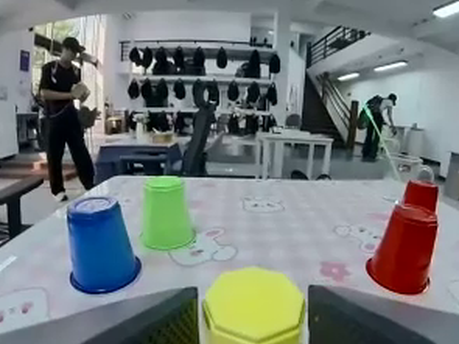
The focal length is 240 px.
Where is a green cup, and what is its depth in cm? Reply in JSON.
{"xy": [167, 214], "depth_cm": 26.3}
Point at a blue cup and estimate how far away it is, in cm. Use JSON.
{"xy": [105, 263], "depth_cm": 18.8}
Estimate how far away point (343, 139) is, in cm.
569.5
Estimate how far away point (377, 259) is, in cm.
22.7
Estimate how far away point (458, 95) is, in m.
3.639
